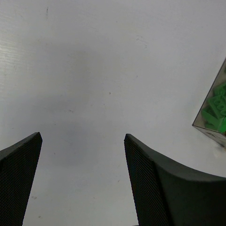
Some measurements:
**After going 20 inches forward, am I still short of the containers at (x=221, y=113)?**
no

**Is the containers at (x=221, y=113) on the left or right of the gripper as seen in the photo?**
right

